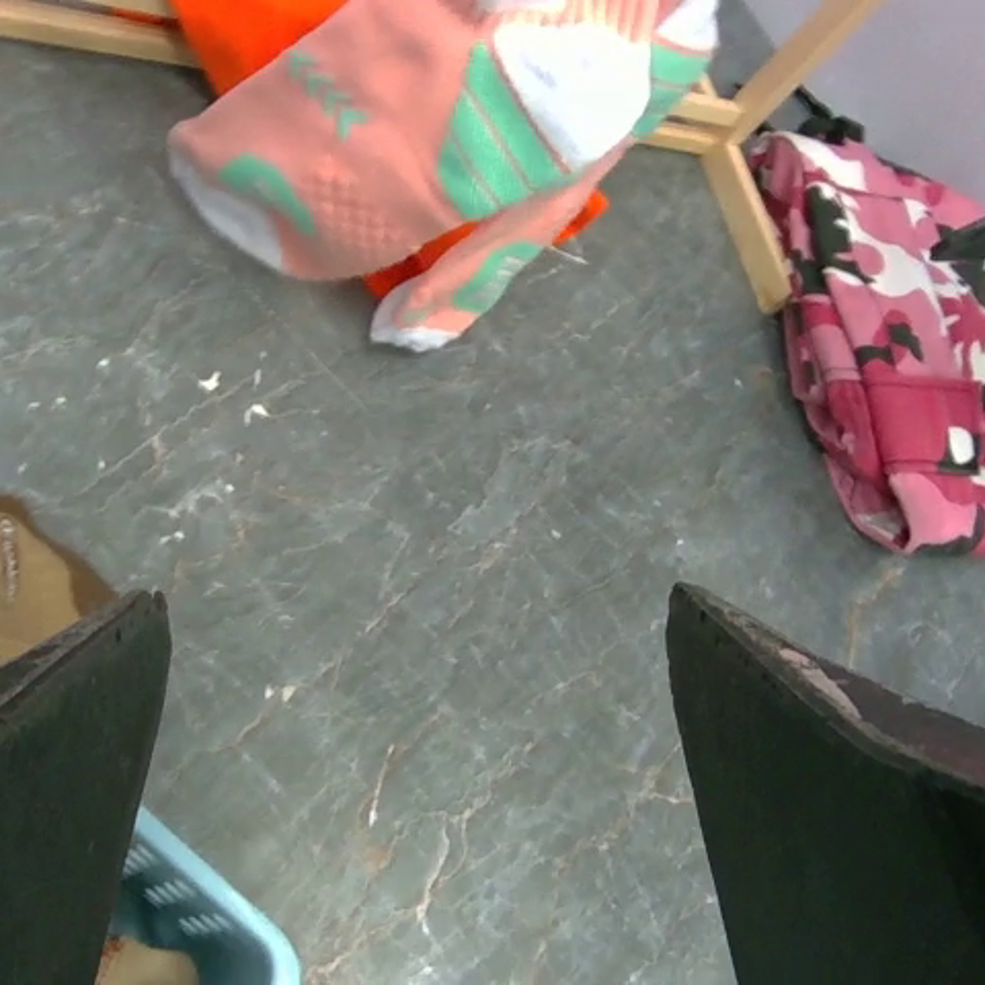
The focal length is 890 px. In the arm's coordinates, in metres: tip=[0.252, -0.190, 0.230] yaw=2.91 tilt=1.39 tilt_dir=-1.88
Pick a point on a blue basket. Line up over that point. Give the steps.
Blue basket: pixel (185, 912)
Where the gripper would land: (183, 807)
Offset right in the image ≈ -0.003 m
Offset up in the image ≈ -0.039 m
Image right, in the arm's axes = (cos(yaw), sin(yaw)) = (cos(2.91), sin(2.91)) = (-0.973, 0.230)
Image up, in the arm's axes = (-sin(yaw), cos(yaw)) = (-0.230, -0.973)
Move = offset right × image right + offset up × image up = -0.003 × (-0.973, 0.230) + (-0.039) × (-0.230, -0.973) = (0.012, 0.037) m
Goal = tip + move = (0.252, -0.190) + (0.012, 0.037) = (0.264, -0.153) m
Length of the move = √(0.012² + 0.037²) = 0.039 m
Lined up before moving (within 0.02 m)? 0.039 ≥ 0.02, so no
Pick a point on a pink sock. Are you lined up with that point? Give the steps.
Pink sock: pixel (440, 107)
Where the gripper would land: (183, 807)
Offset right in the image ≈ 0.037 m
Offset up in the image ≈ 0.221 m
Image right, in the arm's axes = (cos(yaw), sin(yaw)) = (cos(2.91), sin(2.91)) = (-0.973, 0.230)
Image up, in the arm's axes = (-sin(yaw), cos(yaw)) = (-0.230, -0.973)
Move = offset right × image right + offset up × image up = 0.037 × (-0.973, 0.230) + 0.221 × (-0.230, -0.973) = (-0.087, -0.207) m
Goal = tip + move = (0.252, -0.190) + (-0.087, -0.207) = (0.165, -0.397) m
Length of the move = √((-0.087)² + (-0.207)²) = 0.225 m
Lined up (within 0.02 m)? 0.225 ≥ 0.02, so no
